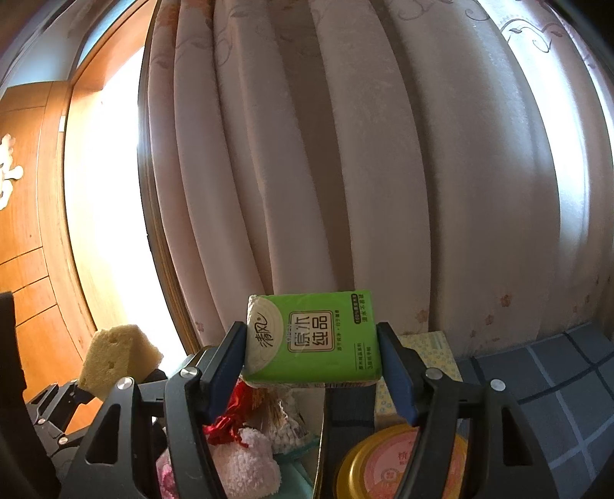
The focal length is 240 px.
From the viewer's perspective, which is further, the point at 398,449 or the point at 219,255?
the point at 219,255

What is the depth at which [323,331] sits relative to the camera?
10.8cm

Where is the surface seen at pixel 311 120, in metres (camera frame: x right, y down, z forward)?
(0.001, -0.151, 0.218)

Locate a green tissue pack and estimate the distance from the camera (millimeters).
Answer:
(313,340), 106 millimeters

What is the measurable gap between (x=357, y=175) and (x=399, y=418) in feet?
0.769

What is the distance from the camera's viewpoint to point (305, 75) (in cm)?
20.0

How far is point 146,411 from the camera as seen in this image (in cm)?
5.7

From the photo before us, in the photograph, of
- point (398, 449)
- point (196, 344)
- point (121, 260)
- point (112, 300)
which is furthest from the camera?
point (112, 300)

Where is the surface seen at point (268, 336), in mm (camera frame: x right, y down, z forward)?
(-20, 34, 108)

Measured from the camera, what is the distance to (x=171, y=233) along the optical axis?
0.887 ft

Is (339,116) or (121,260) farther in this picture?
(121,260)

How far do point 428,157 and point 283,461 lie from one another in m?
0.330

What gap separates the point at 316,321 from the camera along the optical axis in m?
0.112

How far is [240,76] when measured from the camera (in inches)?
7.09

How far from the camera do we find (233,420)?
0.561ft

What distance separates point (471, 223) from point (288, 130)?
218 mm

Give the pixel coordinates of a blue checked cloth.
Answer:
(557, 384)

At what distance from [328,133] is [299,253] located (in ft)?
0.438

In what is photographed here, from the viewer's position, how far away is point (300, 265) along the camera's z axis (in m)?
0.256
